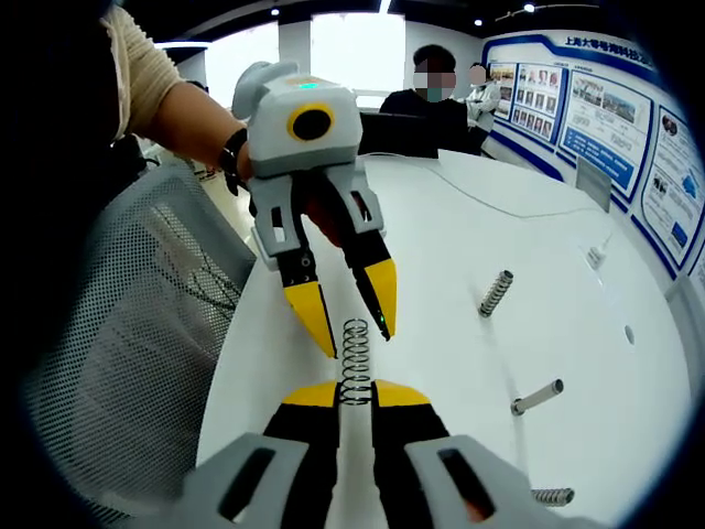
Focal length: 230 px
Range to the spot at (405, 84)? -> 309.4cm
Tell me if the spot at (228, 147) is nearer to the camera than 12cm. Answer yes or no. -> no
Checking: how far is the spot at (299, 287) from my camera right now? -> 13.1cm
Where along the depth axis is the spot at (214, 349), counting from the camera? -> 22.2cm
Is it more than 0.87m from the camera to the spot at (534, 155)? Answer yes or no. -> yes
